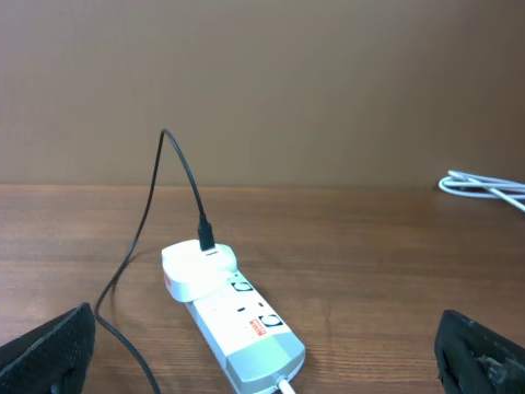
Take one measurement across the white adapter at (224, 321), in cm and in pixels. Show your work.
Actual size ≈ 6.5 cm
Edges: (203, 336), (262, 297)
Size in the image = √((262 - 203)² + (336 - 297)²) = 71 px
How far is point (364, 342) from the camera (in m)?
0.327
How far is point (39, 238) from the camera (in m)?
0.485
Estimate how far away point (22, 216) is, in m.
0.540
